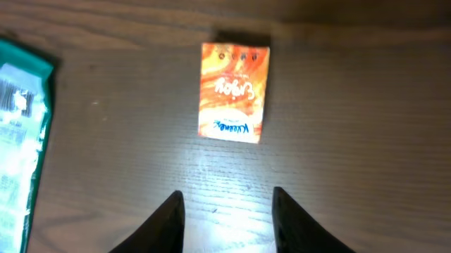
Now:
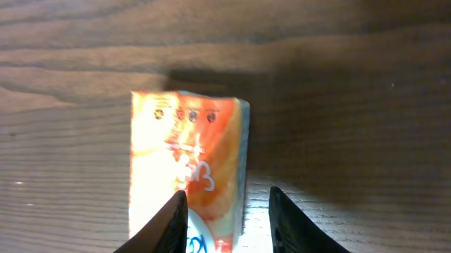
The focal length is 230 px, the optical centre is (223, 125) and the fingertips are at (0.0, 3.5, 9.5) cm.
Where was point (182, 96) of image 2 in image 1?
[236, 46]
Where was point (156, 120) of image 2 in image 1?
[219, 59]
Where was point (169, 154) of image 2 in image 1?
[226, 79]
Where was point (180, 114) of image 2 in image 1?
[235, 56]
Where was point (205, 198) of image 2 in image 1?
[248, 103]
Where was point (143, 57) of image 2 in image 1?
[206, 21]
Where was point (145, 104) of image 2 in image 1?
[213, 50]
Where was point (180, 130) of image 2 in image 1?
[234, 65]
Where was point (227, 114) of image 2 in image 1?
[263, 56]
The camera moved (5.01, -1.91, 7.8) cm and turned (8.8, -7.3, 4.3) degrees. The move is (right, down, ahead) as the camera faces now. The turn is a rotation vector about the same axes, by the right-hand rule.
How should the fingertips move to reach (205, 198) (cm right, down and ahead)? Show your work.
In image 1: (248, 103)
Lens distortion: small
With the camera's turn undone = (248, 103) rotated by (-8.8, 7.3, -4.3) degrees = (278, 135)
Parallax in x = 278 − 205 = 73 px
Pixels from centre = 278 − 223 = 55 px
Depth = (focal length × move right − pixels from centre × move ahead) / parallax = (230 × 5.01 − 55 × 7.8) / 73 = (1152.3 − 429) / 73 = 723.3 / 73 = 9.9 cm
Right of the camera = (x − centre x) × depth / focal length = (205 − 223) × 9.9 / 230 = -0.8 cm
Down from the camera = (y − centre y) × depth / focal length = (198 − 125) × 9.9 / 230 = 3.1 cm
From the fingertips = (right, down, depth) − fingertips = (-0.8, 3.1, 9.9) − (0.0, 3.5, 9.5) = (-0.8, -0.4, 0.4) cm
Between the fingers? yes
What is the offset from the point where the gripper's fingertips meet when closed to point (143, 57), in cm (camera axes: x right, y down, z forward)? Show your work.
In image 1: (206, 21)
Lens distortion: small
With the camera's turn undone = (206, 21) rotated by (-8.8, 7.3, -4.3) degrees = (229, 62)
Parallax in x = 229 − 143 = 86 px
Pixels from centre = 229 − 223 = 6 px
Depth = (focal length × move right − pixels from centre × move ahead) / parallax = (230 × 5.01 − 6 × 7.8) / 86 = (1152.3 − 46.8) / 86 = 1105.5 / 86 = 12.9 cm
Right of the camera = (x − centre x) × depth / focal length = (143 − 223) × 12.9 / 230 = -4.5 cm
Down from the camera = (y − centre y) × depth / focal length = (57 − 125) × 12.9 / 230 = -3.8 cm
From the fingertips = (right, down, depth) − fingertips = (-4.5, -3.8, 12.9) − (0.0, 3.5, 9.5) = (-4.5, -7.3, 3.4) cm
Between the fingers? no
